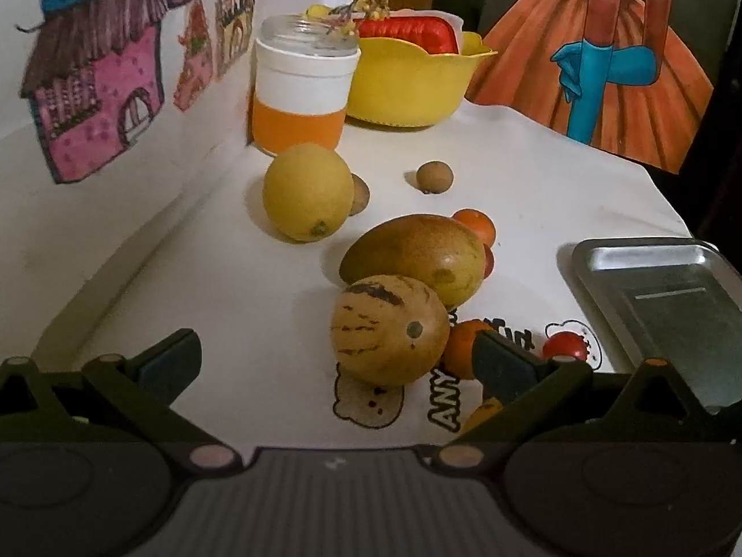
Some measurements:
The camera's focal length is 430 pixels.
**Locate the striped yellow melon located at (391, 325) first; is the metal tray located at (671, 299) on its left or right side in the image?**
Right.

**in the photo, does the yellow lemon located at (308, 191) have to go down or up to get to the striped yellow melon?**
Down.

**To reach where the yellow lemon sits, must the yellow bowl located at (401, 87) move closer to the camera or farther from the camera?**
Closer.

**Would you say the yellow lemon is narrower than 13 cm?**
Yes.

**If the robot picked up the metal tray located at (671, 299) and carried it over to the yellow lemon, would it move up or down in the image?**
Up.

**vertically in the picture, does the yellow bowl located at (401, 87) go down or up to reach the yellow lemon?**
Down.

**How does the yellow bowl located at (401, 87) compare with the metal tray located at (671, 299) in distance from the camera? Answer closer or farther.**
Farther.

